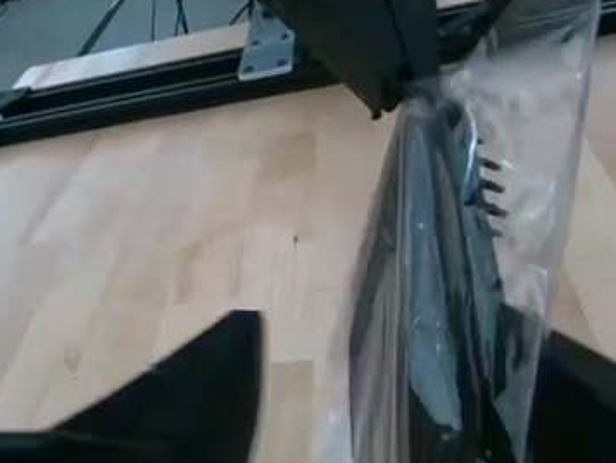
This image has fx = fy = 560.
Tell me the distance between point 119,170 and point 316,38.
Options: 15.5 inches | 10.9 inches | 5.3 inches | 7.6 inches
15.5 inches
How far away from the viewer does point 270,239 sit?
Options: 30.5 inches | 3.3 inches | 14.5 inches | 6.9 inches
14.5 inches
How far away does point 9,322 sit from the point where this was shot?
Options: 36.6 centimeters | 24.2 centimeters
36.6 centimeters
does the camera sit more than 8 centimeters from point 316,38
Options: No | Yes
Yes
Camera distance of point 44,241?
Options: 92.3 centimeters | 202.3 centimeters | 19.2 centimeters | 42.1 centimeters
42.1 centimeters
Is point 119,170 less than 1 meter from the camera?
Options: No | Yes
Yes
